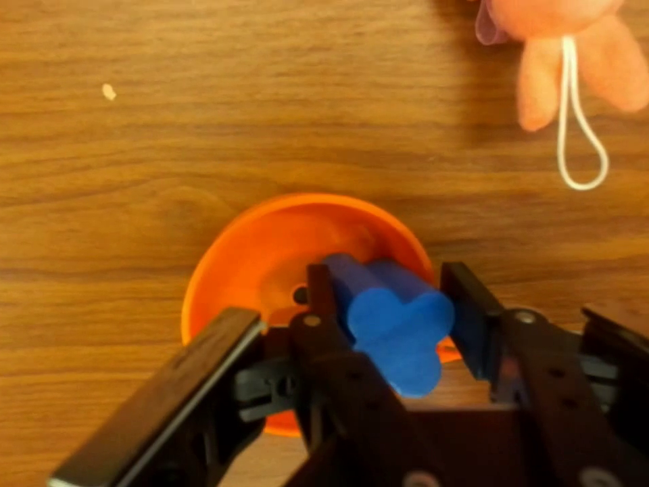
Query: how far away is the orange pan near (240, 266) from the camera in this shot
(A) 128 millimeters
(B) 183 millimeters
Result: B
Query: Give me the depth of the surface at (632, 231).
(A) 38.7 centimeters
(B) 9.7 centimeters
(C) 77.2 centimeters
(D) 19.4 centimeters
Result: D
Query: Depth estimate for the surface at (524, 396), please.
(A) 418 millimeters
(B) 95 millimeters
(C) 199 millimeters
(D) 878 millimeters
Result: B
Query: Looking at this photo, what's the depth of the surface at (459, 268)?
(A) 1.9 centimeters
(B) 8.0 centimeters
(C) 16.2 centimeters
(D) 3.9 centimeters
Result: C
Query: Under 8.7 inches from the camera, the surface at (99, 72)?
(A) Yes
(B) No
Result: A
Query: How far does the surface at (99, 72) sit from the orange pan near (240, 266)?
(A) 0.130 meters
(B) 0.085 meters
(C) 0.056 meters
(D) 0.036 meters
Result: B
